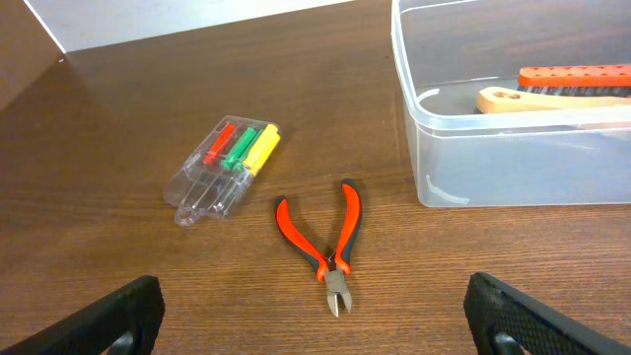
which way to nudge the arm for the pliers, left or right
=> right
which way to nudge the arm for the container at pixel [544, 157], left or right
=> right
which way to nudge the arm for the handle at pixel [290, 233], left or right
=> left
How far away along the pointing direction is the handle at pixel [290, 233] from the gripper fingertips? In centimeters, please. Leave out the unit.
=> 13.2
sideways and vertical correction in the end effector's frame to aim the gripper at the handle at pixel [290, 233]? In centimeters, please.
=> 1.9 left, 7.4 down
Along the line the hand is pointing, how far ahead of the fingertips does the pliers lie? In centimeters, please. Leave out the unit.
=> 9.7
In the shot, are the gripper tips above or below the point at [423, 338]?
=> above
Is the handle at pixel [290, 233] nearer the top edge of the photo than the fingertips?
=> yes
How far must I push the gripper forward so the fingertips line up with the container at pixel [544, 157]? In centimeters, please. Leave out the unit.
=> 10.6
